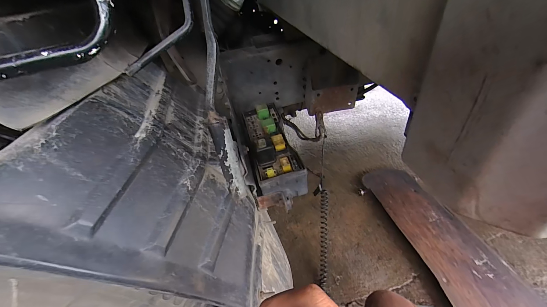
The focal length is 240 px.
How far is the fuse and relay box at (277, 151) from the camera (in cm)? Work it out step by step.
Edge pixels: (263, 103), (291, 197)
Real span ≈ 20.5 cm
Apparent span = √((291 − 263)² + (197 − 103)²) = 98 px
Distance = focal length × real span / apparent span = 240 × 20.5 / 98 = 50.2 cm
